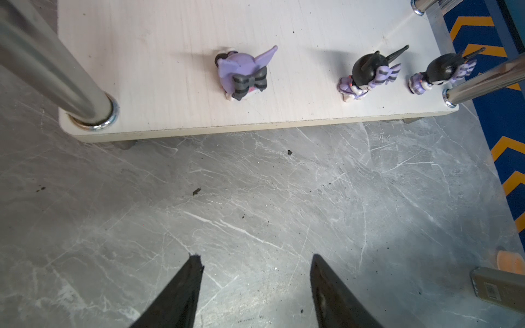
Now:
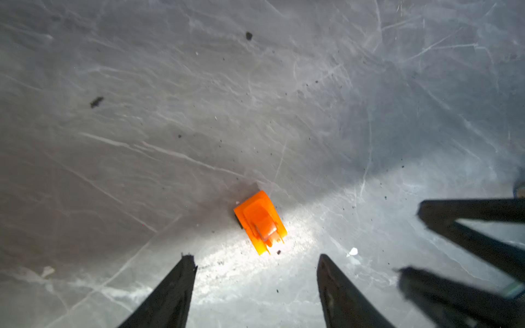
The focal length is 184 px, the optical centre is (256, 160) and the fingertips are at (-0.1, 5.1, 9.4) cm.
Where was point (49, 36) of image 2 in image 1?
[176, 149]
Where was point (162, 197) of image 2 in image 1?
[227, 261]
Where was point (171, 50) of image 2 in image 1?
[243, 159]
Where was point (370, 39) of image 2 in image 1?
[363, 156]
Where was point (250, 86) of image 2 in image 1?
[288, 185]
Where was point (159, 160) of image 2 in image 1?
[228, 233]
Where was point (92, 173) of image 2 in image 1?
[186, 240]
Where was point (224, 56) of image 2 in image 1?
[274, 164]
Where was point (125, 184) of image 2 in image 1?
[206, 249]
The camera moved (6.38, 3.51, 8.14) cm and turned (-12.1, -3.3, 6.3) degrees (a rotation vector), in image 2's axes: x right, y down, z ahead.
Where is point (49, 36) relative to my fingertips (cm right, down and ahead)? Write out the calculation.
Match in image 1: (176, 149)
Lens distortion: small
Without the rotation = (176, 149) rotated by (12.1, 3.3, -6.3) degrees = (183, 118)
Disparity in x = 183 - 49 = 134 px
Pixels from centre = 183 - 256 = -73 px
Depth = (focal length * move right - pixels from centre * move ahead) / disparity = (184 * 6.38 - (-73) * 8.14) / 134 = (1173.92 - (-594.22)) / 134 = 1768.14 / 134 = 13.2 cm
Right of the camera: about -14.8 cm
Down from the camera: about -8.4 cm
From the fingertips = (right, down, depth) - fingertips = (-14.8, -8.4, 13.2) - (-0.1, 5.1, 9.4) = (-14.7, -13.5, 3.8) cm
Between the fingers? no
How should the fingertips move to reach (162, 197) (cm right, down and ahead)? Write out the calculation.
Match in image 1: (227, 261)
Lens distortion: small
Without the rotation = (227, 261) rotated by (12.1, 3.3, -6.3) degrees = (248, 216)
Disparity in x = 248 - 162 = 86 px
Pixels from centre = 248 - 256 = -8 px
Depth = (focal length * move right - pixels from centre * move ahead) / disparity = (184 * 6.38 - (-8) * 8.14) / 86 = (1173.92 - (-65.12)) / 86 = 1239.04 / 86 = 14.4 cm
Right of the camera: about -7.3 cm
Down from the camera: about 2.7 cm
From the fingertips = (right, down, depth) - fingertips = (-7.3, 2.7, 14.4) - (-0.1, 5.1, 9.4) = (-7.2, -2.4, 5.0) cm
Between the fingers? no
